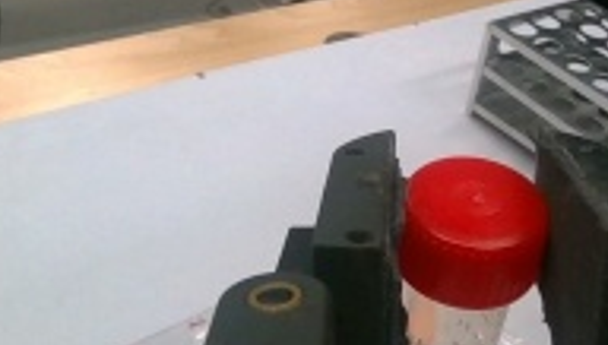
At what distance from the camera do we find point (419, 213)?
98 millimetres

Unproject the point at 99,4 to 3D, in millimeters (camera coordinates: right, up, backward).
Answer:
(-558, 467, -2006)

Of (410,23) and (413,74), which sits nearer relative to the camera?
(413,74)

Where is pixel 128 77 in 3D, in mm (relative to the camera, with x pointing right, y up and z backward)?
(-125, 69, -519)

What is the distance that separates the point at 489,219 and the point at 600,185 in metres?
0.017

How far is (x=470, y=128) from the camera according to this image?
0.467 metres

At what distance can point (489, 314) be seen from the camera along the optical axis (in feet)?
0.324

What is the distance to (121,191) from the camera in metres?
0.395

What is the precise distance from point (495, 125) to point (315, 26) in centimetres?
21.0

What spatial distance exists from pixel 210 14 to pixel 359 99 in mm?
1614

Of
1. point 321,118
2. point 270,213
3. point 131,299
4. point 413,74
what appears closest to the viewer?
point 131,299

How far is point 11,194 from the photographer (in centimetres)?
38.7

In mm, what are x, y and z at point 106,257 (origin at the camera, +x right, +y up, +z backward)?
(-96, -42, -356)

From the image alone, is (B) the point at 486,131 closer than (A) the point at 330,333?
No

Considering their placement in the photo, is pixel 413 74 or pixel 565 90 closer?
pixel 565 90

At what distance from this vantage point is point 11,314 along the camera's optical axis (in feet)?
1.073

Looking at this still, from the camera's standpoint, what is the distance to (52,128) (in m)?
0.434

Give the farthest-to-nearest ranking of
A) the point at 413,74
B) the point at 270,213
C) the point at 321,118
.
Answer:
1. the point at 413,74
2. the point at 321,118
3. the point at 270,213

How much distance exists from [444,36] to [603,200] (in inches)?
19.88

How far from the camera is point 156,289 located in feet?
1.123

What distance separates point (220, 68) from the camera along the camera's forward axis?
49.9 centimetres

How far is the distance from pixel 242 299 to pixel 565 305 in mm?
44

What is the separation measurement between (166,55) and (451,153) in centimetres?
23.8
